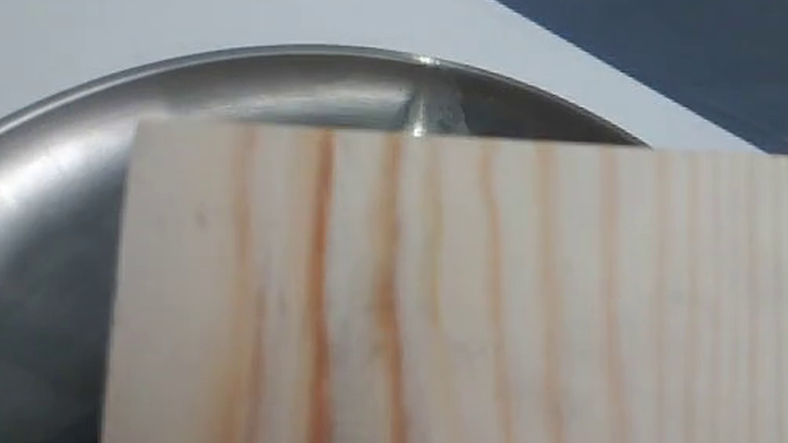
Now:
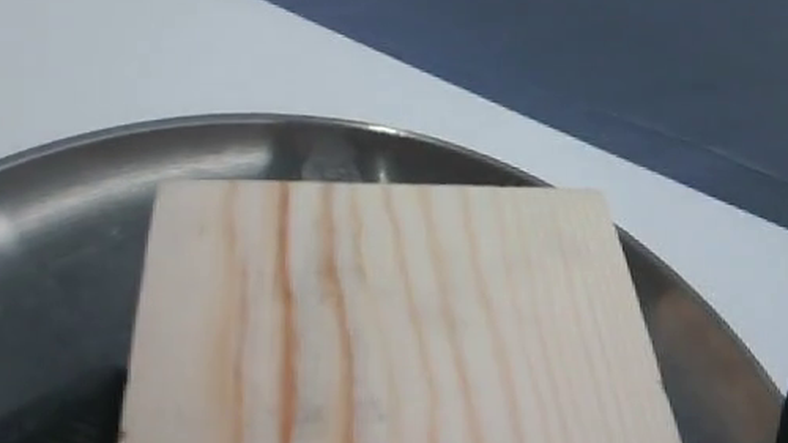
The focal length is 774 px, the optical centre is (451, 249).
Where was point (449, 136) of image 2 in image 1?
[556, 90]
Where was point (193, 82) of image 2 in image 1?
[314, 11]
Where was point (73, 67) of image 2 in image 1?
out of view
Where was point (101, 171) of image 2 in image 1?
[230, 89]
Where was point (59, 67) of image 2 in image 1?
out of view
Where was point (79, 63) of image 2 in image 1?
out of view
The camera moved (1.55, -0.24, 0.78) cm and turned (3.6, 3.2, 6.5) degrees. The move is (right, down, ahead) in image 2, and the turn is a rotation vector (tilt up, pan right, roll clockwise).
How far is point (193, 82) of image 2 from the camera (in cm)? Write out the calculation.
Match in image 1: (314, 11)
Lens distortion: small
Corrected for the turn = (314, 11) rotated by (-3.6, -3.2, -6.5) degrees = (248, 80)
Parallax in x = 248 - 193 = 55 px
Pixels from centre = 248 - 451 = -203 px
Depth = (focal length * move right - pixels from centre * move ahead) / parallax = (774 * 1.55 - (-203) * 0.78) / 55 = (1199.7 - (-158.34)) / 55 = 1358.04 / 55 = 24.7 cm
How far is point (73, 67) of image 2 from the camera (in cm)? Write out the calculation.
Match in image 1: out of view, so can't triangulate
Estimated depth: about 25.0 cm
